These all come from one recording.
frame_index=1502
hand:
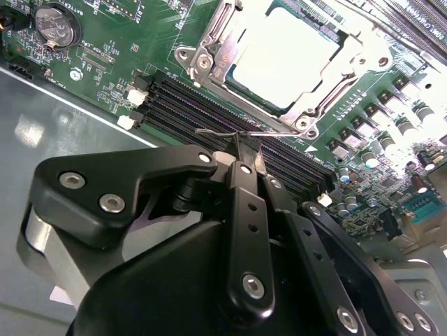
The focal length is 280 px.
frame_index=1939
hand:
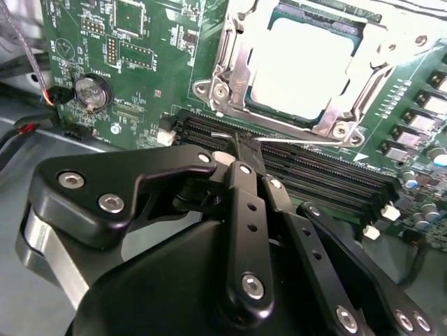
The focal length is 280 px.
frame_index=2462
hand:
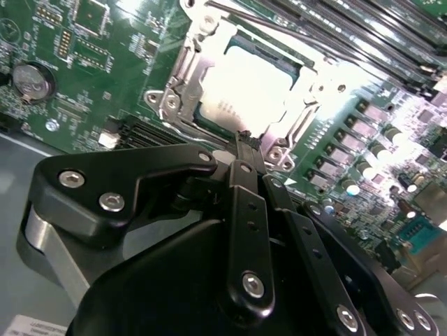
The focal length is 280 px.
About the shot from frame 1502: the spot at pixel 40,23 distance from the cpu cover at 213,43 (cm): 9
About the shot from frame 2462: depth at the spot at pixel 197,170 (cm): 11
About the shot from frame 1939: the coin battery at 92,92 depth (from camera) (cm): 17
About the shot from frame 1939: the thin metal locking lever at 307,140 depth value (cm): 16
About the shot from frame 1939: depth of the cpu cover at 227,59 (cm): 14
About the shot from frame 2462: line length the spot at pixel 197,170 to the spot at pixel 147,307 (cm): 6
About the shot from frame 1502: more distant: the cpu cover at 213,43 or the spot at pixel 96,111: spot at pixel 96,111
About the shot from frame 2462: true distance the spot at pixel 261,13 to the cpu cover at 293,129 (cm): 6
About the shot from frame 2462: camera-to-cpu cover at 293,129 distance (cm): 16
